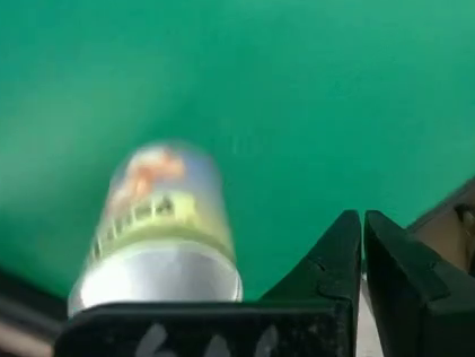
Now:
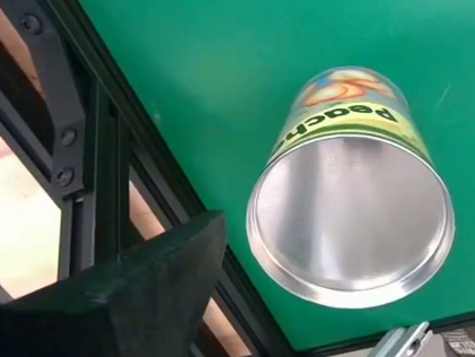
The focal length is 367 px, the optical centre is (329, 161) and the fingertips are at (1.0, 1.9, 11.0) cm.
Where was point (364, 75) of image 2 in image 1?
[155, 156]
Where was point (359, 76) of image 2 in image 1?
[150, 161]
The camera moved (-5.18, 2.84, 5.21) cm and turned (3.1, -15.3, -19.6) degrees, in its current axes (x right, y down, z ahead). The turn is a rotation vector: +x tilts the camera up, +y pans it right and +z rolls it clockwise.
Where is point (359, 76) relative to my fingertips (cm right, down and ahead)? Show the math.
Same point in image 1: (150, 161)
Lens distortion: small
Without the rotation = (150, 161) rotated by (-3.1, 15.3, 19.6) degrees = (264, 141)
Shift in x = 264 - 359 = -95 px
Pixels from centre = 264 - 329 = -65 px
Depth = (focal length * move right - pixels from centre * move ahead) / shift = (367 * (-5.18) - (-65) * 5.21) / (-95) = (-1901.06 - (-338.65)) / (-95) = -1562.41 / (-95) = 16.4 cm
Right of the camera = (x - centre x) * depth / focal length = (359 - 329) * 16.4 / 367 = 1.3 cm
Down from the camera = (y - centre y) * depth / focal length = (76 - 161) * 16.4 / 367 = -3.8 cm
From the fingertips = (right, down, depth) - fingertips = (1.3, -3.8, 16.4) - (1.0, 1.9, 11.0) = (0.3, -5.7, 5.4) cm
Is that point where the fingertips would close? no
